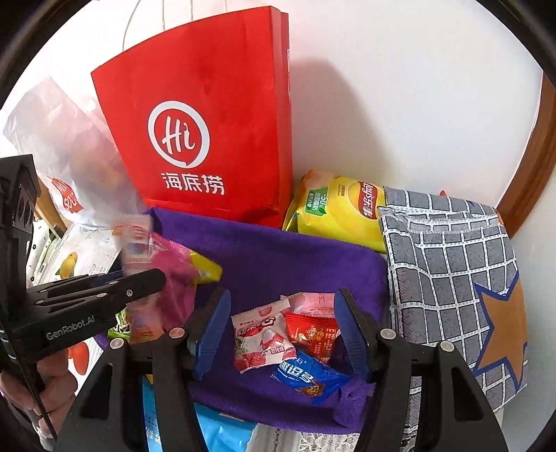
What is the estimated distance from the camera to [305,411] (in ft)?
0.52

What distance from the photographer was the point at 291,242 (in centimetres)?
25.9

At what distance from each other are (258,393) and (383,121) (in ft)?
1.23

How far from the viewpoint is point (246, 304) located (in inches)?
9.23

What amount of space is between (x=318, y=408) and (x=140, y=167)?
0.36 meters

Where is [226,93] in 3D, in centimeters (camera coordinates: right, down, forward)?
(-4.7, -12.0, 14.6)

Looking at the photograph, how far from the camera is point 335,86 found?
0.23 meters

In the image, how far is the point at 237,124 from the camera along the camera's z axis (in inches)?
6.72

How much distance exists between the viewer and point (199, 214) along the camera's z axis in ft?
0.93

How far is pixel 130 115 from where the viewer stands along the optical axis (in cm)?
16.9

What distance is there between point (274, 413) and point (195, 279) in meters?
0.16

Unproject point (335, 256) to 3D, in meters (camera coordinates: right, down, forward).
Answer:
(0.063, 0.023, 0.249)

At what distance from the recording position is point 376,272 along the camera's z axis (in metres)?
0.22

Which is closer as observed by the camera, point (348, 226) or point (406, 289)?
point (406, 289)

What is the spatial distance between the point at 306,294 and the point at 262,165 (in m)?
0.14

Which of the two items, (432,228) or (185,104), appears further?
(432,228)

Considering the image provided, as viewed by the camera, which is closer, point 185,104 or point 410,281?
point 185,104
